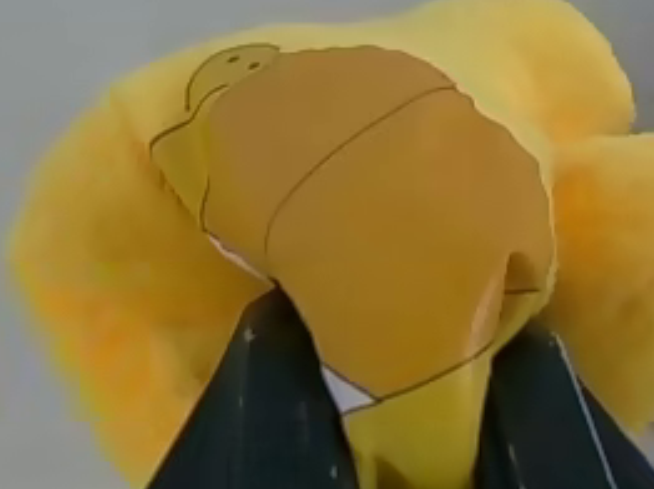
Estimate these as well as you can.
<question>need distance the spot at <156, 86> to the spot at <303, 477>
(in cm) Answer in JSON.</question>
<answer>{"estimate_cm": 4.9}</answer>
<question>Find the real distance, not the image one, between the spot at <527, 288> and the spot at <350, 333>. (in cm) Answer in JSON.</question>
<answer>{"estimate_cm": 1.4}</answer>
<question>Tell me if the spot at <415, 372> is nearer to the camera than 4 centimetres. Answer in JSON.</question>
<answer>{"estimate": false}</answer>
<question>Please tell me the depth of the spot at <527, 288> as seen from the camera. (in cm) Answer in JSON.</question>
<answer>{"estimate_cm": 7.6}</answer>
